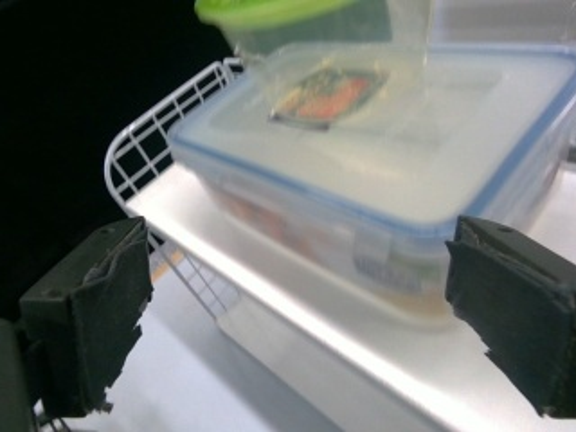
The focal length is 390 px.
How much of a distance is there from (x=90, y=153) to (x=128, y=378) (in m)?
0.88

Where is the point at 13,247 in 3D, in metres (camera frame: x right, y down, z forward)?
(-0.786, 0.090, 1.071)

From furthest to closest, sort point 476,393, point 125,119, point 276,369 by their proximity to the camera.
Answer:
point 125,119
point 276,369
point 476,393

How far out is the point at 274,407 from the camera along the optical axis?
1.236 ft

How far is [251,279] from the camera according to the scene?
0.23 m

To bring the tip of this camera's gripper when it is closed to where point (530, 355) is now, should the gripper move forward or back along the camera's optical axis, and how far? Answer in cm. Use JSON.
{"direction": "back", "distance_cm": 4.1}

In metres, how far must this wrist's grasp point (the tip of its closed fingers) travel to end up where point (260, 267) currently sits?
0.12

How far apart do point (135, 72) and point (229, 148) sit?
1.07m

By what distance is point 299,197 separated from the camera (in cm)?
16.6

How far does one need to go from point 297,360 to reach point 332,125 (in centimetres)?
27.1

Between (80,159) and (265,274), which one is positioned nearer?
(265,274)

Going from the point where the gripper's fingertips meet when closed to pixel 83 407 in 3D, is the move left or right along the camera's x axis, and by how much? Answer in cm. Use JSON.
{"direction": "left", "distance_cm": 3.8}

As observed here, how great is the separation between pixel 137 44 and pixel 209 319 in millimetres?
928

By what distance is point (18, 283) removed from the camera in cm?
109.8

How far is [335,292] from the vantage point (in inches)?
7.89

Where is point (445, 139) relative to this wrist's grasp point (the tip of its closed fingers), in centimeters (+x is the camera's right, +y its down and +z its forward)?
(5.9, -3.6, 4.4)

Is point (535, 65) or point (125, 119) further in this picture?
point (125, 119)

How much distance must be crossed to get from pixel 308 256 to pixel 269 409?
238mm

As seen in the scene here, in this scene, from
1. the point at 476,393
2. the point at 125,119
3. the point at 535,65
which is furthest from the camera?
the point at 125,119

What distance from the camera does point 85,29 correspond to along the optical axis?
3.254ft

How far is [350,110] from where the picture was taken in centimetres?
19.2

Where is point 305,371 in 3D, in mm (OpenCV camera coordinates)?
(16, 149, 376)

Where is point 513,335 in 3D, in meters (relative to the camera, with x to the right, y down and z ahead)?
(0.042, 0.023, 0.076)

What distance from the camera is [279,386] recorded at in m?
0.39

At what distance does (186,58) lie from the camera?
1188mm

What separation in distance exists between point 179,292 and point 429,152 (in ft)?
1.45

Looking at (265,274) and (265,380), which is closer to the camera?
(265,274)
